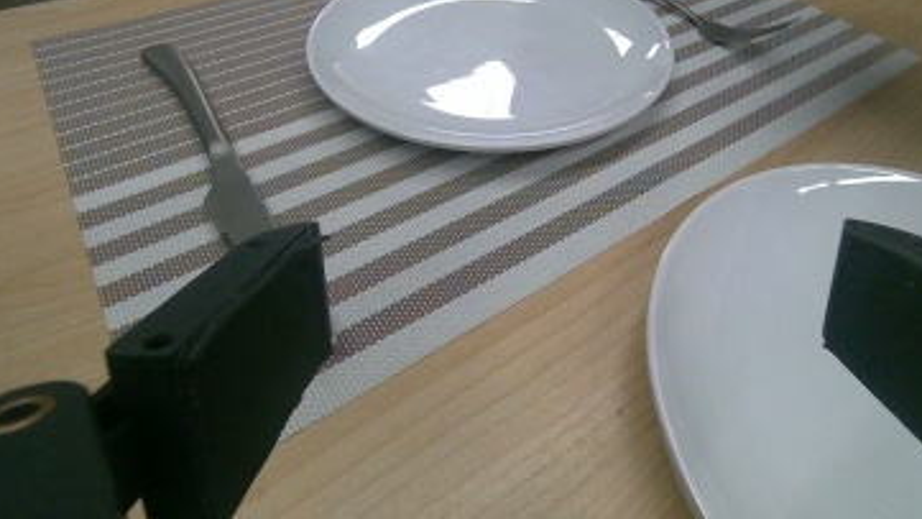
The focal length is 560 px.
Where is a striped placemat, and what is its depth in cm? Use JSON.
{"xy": [461, 228], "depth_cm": 23.4}
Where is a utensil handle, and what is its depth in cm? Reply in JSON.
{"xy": [159, 54], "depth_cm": 30.1}
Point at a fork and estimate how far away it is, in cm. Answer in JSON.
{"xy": [721, 34], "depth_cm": 35.5}
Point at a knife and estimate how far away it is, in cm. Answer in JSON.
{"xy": [236, 208], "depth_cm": 22.8}
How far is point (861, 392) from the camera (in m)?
0.190
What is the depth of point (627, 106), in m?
0.269
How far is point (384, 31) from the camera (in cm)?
32.6
